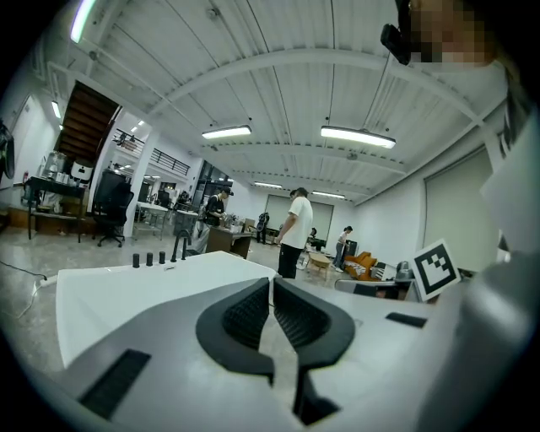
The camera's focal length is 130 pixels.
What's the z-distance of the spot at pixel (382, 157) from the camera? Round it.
It's roughly 2.1 m from the lens.
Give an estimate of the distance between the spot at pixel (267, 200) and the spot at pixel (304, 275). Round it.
About 3.4 m.
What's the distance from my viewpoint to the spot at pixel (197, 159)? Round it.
The spot at pixel (197, 159) sits about 5.3 m away.
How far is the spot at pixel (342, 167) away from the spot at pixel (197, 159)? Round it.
About 5.9 m apart.
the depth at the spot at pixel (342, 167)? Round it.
Estimated at 3.1 m.
